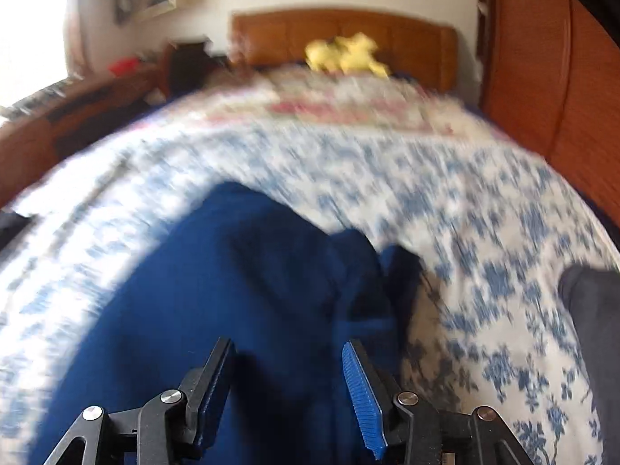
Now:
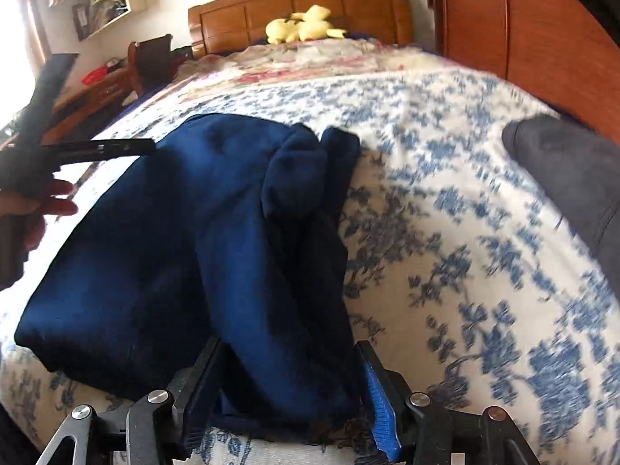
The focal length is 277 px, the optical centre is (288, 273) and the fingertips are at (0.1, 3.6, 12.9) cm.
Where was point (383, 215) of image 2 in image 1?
[433, 383]
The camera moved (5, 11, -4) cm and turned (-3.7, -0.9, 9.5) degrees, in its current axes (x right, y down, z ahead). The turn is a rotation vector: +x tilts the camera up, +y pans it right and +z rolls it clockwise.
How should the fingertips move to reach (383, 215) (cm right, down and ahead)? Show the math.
Match in image 1: (433, 383)
Lens distortion: too large to triangulate
Estimated depth ≈ 22.6 cm
Right of the camera ≈ 8.3 cm
Down from the camera ≈ -5.1 cm
Offset = (right, down, depth) - fingertips = (8.3, -5.1, 22.6) - (0.1, 3.6, 12.9) = (8.2, -8.7, 9.7) cm
Would closing now pinch that exact spot? no
